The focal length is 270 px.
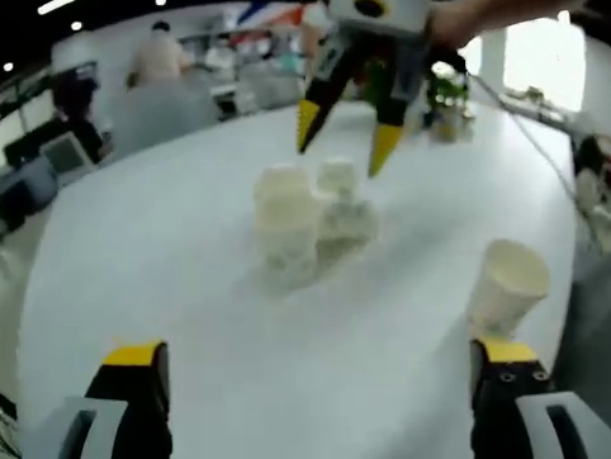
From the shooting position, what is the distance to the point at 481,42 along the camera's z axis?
307.2cm

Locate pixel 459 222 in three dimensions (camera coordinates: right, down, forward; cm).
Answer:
(24.3, -1.1, 37.7)

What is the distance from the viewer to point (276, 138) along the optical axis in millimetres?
772

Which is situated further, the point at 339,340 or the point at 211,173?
the point at 211,173

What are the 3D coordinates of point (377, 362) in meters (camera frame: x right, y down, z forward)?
(0.064, 0.120, 0.218)

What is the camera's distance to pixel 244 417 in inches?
7.10

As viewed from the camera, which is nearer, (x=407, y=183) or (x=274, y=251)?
(x=274, y=251)

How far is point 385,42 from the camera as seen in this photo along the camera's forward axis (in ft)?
0.636

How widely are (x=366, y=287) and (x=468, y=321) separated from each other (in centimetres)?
12.1

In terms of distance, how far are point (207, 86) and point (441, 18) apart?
41.26 inches

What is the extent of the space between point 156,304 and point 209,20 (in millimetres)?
5254

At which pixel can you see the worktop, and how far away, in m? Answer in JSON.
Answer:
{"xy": [197, 425], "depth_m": 0.171}

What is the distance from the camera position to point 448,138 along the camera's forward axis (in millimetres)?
705

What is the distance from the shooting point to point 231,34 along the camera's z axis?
383.4 centimetres

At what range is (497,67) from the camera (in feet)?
10.059

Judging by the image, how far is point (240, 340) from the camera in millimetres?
246

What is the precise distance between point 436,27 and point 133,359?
31.7cm

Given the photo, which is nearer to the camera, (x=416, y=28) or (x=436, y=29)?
(x=416, y=28)
